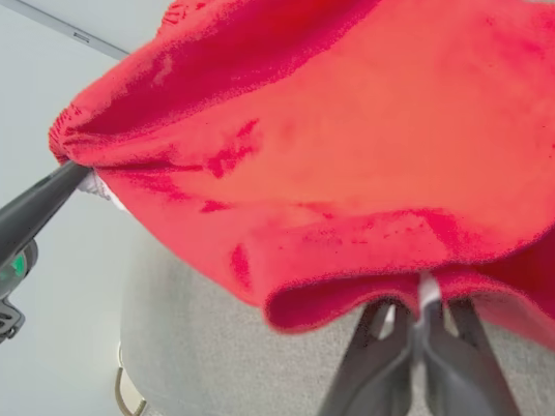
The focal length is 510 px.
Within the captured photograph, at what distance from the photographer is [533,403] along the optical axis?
0.13 meters

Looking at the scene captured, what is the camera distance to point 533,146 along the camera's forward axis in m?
0.12

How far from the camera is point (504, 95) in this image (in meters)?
0.14

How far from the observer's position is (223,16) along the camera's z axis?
0.716ft

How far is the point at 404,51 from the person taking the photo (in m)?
0.19

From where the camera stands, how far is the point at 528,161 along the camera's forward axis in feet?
0.41

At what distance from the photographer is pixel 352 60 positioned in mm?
208

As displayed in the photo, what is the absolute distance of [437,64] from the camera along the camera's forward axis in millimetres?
172

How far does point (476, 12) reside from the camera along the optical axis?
0.16 metres
